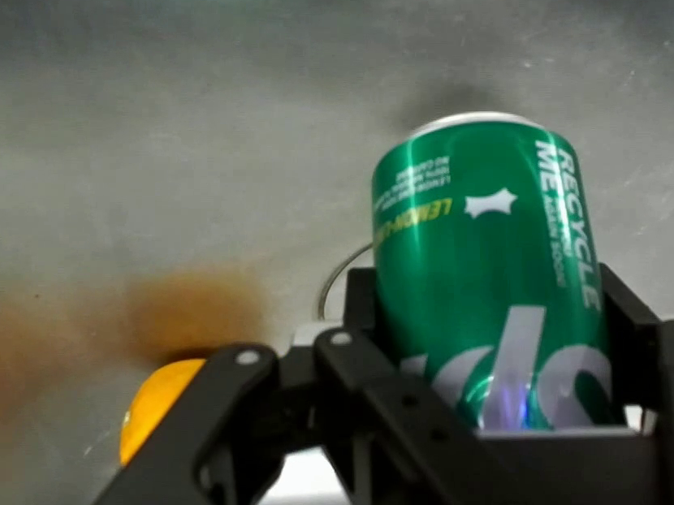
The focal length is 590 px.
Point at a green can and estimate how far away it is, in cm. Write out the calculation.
Position in the image: (483, 242)
Endpoints: (377, 287), (596, 261)
Span in the image = √((596 - 377)² + (287 - 261)²) = 221 px
Real span ≈ 5.2 cm
Depth = focal length · real span / span in the image = 590 · 5.2 / 221 = 13.9 cm
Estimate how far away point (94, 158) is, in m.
0.19
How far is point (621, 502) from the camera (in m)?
0.08
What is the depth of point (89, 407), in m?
0.27
